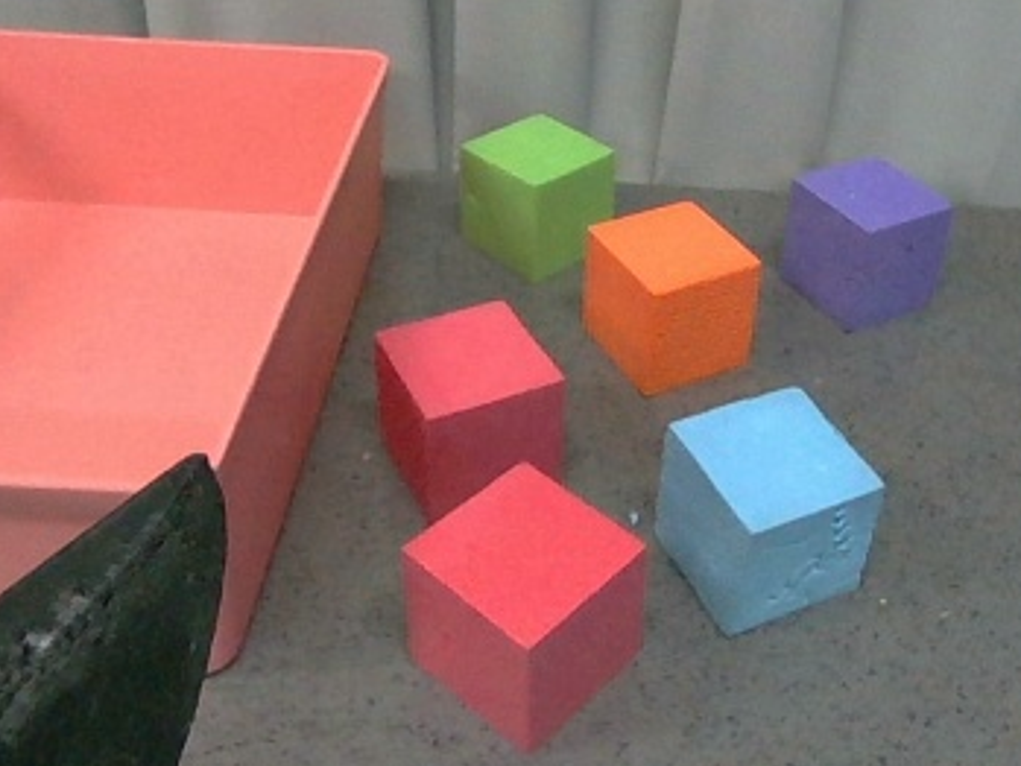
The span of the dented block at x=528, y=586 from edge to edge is 79 millimeters.
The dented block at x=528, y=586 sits 375 millimeters from the camera.
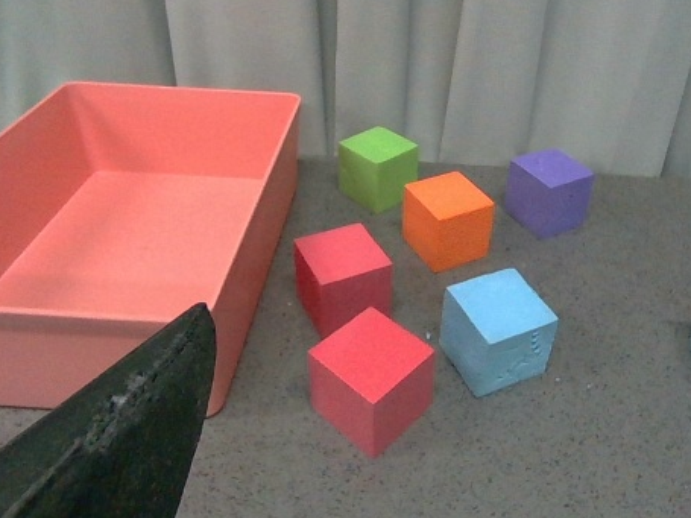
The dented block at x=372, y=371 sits 376 millimeters from the camera.
